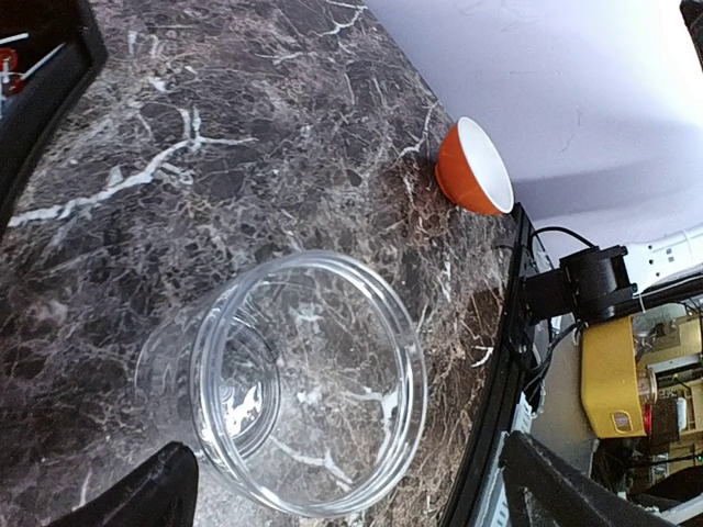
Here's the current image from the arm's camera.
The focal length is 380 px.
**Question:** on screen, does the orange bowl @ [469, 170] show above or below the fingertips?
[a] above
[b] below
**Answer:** [a]

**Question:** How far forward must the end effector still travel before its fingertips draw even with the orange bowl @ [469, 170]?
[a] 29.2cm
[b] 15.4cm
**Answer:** [a]

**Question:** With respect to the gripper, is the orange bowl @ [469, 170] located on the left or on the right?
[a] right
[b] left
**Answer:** [a]

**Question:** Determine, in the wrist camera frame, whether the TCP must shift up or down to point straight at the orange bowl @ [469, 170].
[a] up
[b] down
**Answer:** [a]

